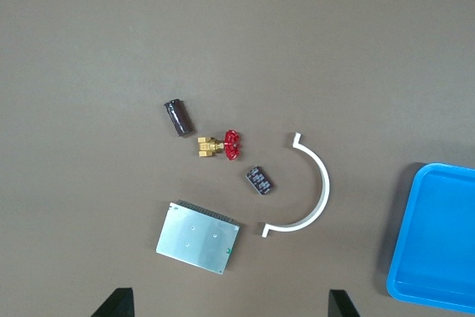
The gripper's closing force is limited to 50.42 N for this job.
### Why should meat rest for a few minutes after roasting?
Resting lets the juices settle back into the meat, so less is lost when it is carved.

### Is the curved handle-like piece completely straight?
No, it's curved like an arc.

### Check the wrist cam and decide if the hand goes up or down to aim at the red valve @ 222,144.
up

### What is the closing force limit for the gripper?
The closing force limit is 50.42 N.

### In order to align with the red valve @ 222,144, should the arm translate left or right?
left

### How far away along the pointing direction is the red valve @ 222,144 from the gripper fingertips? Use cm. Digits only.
42.5

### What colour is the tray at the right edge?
Blue.

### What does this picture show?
A brownish-grey surface holds two dark cylindrical parts, a small brass valve with a red handle, a white curved piece and a silver metal box, with a blue tray at the right and dark gripper tips at the bottom edge.

